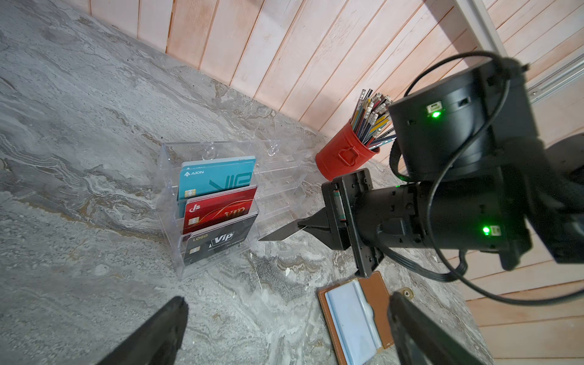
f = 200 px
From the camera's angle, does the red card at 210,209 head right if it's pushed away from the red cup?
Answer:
No.
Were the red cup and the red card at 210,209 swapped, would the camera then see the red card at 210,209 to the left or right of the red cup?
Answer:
Right.
